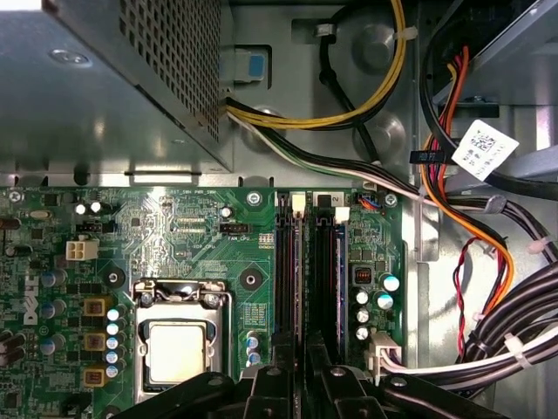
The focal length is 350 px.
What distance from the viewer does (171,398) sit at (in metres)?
0.10

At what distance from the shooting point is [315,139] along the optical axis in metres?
0.19

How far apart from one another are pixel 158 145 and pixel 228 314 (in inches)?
3.81

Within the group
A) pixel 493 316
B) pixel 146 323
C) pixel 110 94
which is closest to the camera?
pixel 110 94

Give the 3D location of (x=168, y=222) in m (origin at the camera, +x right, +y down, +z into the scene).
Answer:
(-0.059, 0.005, 0.187)

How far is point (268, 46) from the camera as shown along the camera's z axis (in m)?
0.20

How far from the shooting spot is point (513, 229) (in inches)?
7.52

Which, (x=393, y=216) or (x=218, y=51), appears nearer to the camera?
(x=218, y=51)

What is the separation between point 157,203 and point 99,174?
0.138ft

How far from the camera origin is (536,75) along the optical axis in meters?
0.15

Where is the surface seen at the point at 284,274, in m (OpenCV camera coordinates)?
(0.004, 0.029, 0.166)

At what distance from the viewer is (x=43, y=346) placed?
181 millimetres

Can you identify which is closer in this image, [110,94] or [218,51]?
[110,94]

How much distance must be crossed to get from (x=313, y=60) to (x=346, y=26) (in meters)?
0.03

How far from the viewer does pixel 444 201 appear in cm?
16.0

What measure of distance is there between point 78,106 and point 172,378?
0.15m

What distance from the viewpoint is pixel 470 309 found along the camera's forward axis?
0.637 feet
